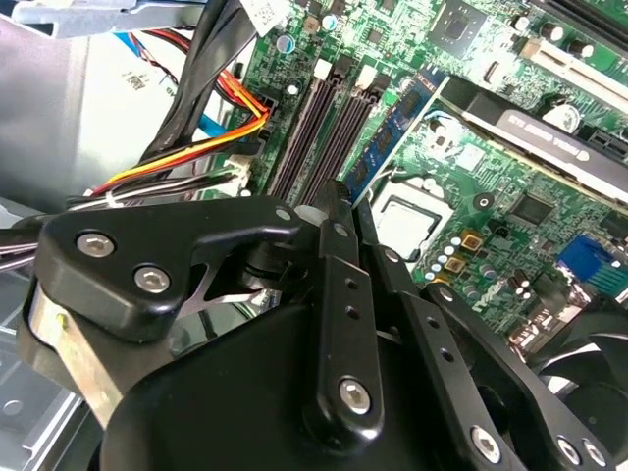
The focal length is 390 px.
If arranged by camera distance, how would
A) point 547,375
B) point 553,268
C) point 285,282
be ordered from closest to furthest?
point 285,282 → point 547,375 → point 553,268

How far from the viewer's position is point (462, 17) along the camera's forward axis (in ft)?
0.606

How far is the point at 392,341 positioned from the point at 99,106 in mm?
225

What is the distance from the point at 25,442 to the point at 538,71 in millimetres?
279

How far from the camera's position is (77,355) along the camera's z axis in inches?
2.80

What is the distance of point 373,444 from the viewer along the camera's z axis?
0.065 metres

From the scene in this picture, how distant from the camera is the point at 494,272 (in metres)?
0.250

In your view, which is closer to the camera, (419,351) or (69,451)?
(419,351)

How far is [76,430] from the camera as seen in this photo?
9.11 inches

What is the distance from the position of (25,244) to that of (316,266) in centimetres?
13.8

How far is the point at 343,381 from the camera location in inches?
2.64

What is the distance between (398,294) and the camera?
105 millimetres

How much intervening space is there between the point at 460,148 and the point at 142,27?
0.557ft

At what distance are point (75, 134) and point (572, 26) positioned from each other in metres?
0.279

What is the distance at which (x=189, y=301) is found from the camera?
0.315 ft

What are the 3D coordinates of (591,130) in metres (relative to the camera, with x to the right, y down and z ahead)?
(0.147, -0.054, 0.203)

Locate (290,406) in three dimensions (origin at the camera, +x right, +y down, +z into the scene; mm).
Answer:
(-4, 30, 66)

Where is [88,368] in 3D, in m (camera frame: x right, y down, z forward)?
(-0.040, 0.024, 0.069)

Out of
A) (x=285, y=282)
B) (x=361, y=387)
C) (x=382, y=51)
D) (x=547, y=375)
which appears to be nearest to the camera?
(x=361, y=387)

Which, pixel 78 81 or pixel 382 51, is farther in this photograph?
pixel 78 81

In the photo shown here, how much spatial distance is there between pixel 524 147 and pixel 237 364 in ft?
0.434

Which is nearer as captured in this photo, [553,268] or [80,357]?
[80,357]

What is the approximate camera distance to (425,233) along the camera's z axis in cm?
24.0
